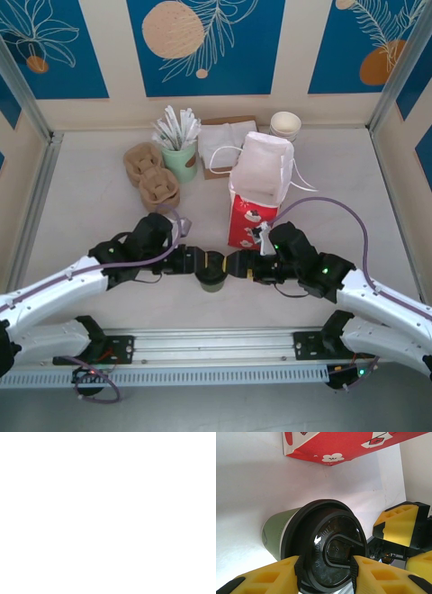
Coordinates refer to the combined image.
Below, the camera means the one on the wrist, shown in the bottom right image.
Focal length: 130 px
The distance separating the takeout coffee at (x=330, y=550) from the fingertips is 0.018 meters.
